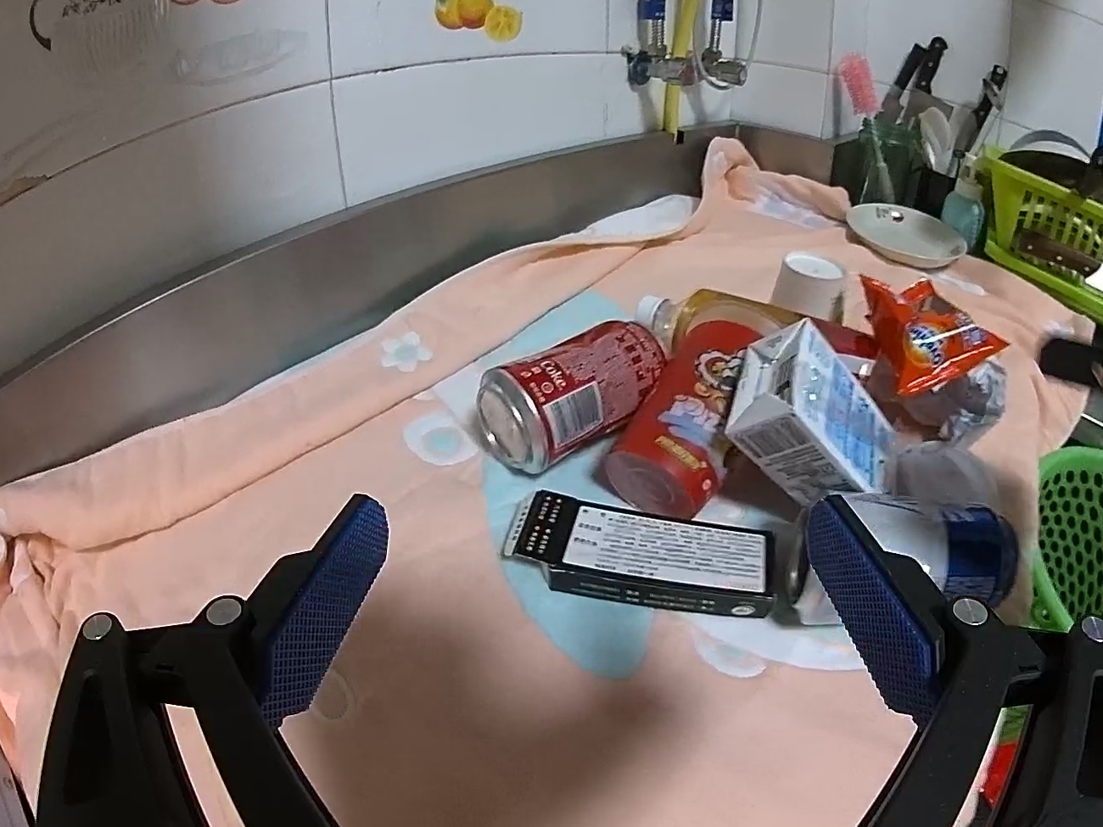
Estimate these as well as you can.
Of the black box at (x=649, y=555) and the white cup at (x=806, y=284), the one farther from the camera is the white cup.
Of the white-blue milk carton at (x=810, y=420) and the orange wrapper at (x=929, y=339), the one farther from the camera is the orange wrapper.
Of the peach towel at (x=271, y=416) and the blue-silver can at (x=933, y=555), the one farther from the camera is the peach towel.
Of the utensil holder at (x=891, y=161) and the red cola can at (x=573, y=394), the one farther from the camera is the utensil holder.
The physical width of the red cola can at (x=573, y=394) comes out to 58 millimeters.
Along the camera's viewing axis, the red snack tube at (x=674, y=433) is 254 millimeters out.
